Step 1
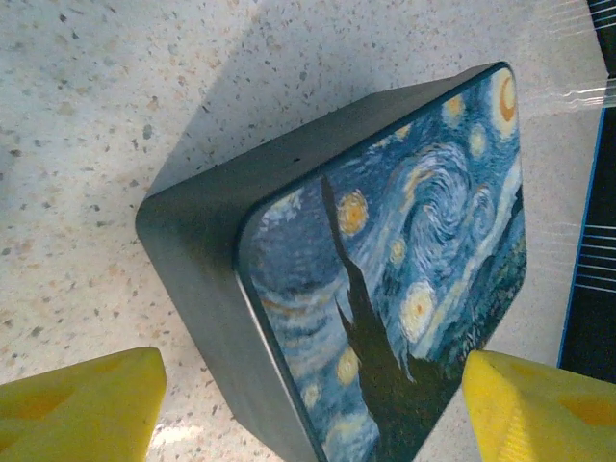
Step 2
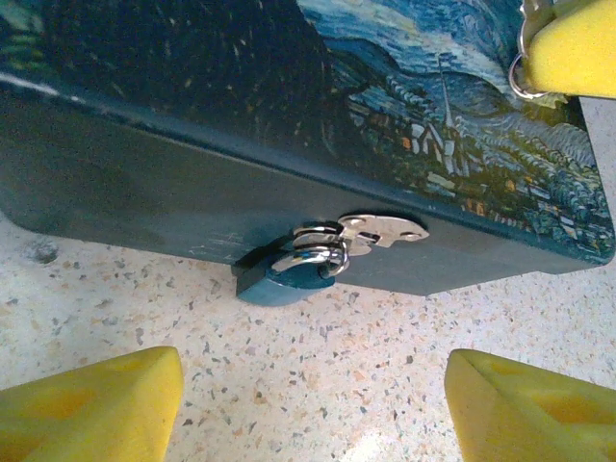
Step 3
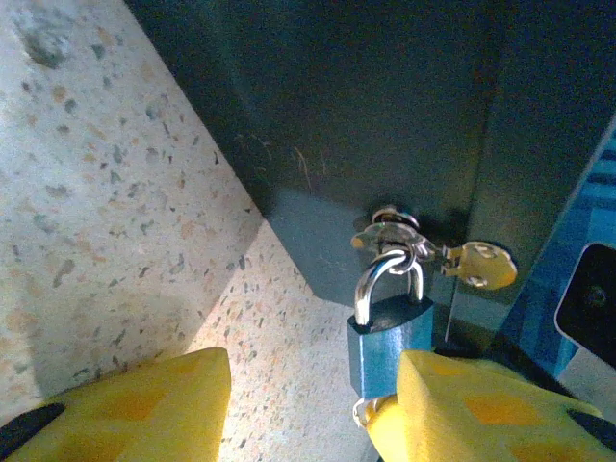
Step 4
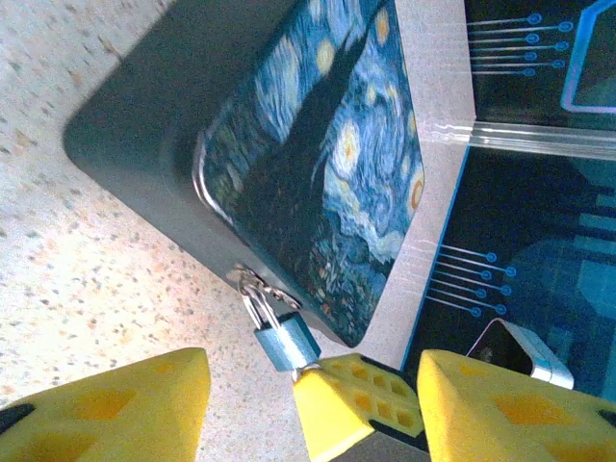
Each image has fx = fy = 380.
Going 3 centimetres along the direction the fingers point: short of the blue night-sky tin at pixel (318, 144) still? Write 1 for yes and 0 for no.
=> 1
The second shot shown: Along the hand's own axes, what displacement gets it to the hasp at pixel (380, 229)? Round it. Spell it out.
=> two centimetres right / three centimetres up / one centimetre forward
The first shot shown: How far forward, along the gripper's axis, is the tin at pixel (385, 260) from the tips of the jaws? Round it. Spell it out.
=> four centimetres
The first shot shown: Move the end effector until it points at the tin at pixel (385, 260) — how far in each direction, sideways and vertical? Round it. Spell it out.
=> two centimetres right / one centimetre up
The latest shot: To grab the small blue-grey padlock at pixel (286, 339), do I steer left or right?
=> left
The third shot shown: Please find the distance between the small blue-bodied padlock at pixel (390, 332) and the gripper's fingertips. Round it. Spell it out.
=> two centimetres
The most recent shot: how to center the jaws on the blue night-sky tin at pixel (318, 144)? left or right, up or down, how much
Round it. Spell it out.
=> zero centimetres right / four centimetres up
